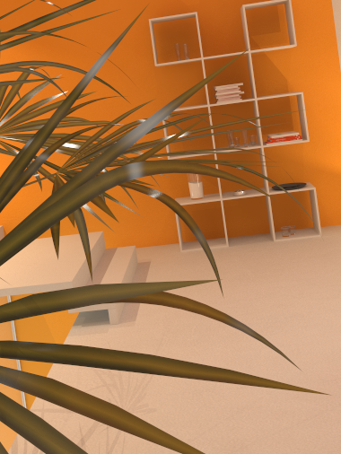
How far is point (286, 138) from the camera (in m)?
6.717
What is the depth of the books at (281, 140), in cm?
672.7
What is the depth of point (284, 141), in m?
6.720
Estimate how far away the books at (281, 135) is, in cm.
671.5
